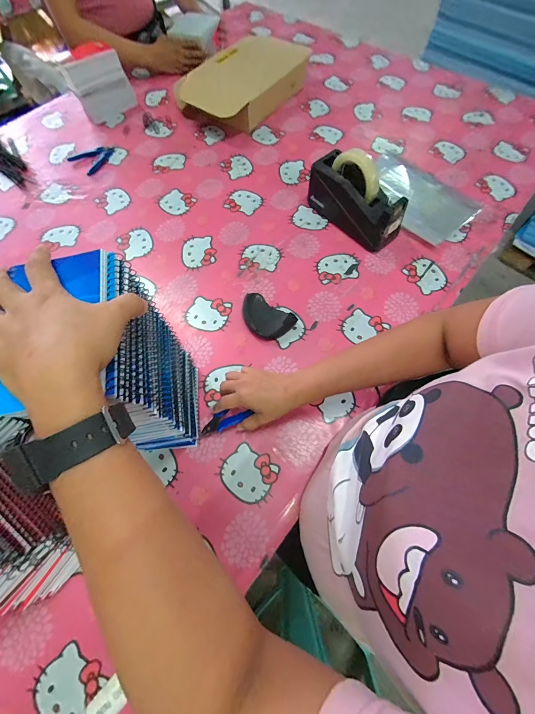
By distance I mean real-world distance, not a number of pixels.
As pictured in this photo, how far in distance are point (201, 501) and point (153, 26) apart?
136.0cm

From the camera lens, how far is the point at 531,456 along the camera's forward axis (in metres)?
0.181

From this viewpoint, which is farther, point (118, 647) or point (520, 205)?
point (520, 205)

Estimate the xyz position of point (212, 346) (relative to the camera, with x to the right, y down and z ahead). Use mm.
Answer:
(-99, -20, 539)

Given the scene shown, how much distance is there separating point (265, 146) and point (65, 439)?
84.8 centimetres

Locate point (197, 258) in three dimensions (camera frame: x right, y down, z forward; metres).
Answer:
(-0.146, -0.205, 0.616)

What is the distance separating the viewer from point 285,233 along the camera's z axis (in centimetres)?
63.8

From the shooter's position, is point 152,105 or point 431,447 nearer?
point 431,447

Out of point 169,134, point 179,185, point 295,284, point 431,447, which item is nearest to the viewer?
point 431,447

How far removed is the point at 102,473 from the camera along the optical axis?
169mm

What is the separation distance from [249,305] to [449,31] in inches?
70.34

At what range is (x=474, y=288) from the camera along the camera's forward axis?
5.727ft

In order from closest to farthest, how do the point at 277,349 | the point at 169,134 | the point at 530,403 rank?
the point at 530,403, the point at 277,349, the point at 169,134

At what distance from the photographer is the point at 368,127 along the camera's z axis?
77.1 cm

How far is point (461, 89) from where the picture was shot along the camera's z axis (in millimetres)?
826

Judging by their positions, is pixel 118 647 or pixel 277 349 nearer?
pixel 118 647

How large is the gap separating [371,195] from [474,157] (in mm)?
376

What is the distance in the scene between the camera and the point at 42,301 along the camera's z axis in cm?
20.9

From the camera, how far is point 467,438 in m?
0.212

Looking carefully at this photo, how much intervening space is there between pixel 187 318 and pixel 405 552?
48.3 cm

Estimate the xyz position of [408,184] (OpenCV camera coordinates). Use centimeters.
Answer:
(31.8, -39.0, 66.2)

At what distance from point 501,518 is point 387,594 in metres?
0.083

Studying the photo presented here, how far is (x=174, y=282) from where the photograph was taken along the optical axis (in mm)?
594
